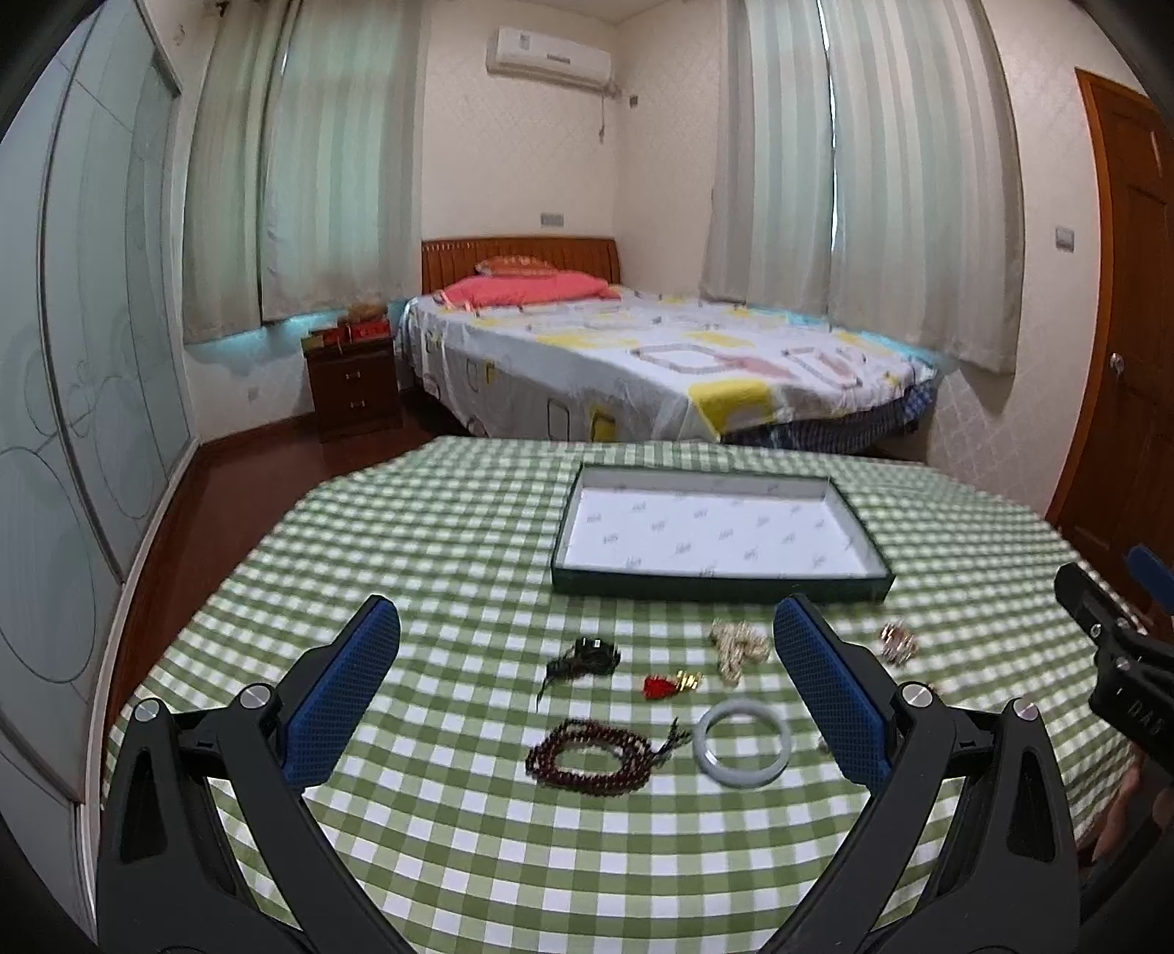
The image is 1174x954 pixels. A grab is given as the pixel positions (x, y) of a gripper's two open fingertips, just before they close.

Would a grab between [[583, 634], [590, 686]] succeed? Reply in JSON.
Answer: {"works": true}

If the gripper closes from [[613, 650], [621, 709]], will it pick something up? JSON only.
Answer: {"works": false, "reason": "slips"}

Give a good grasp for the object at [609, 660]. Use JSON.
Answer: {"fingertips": [[577, 629], [588, 693]]}

